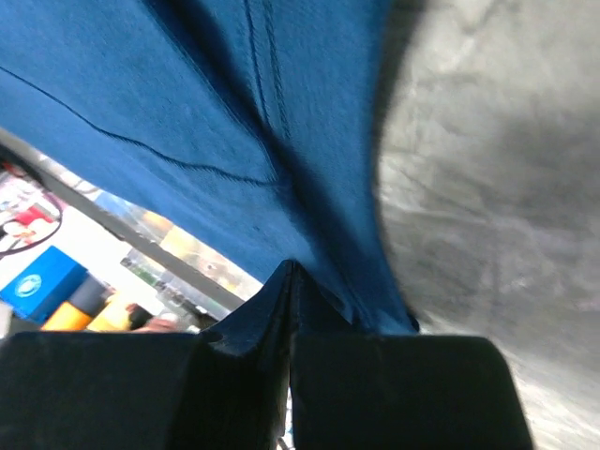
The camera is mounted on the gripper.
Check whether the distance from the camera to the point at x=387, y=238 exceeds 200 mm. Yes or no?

No

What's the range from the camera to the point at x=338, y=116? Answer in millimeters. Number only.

68

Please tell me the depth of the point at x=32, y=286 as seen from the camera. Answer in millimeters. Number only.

2490

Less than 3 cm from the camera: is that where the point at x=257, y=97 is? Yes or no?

No

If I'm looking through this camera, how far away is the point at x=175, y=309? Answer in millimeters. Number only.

1095

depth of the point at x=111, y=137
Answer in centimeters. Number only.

13.7

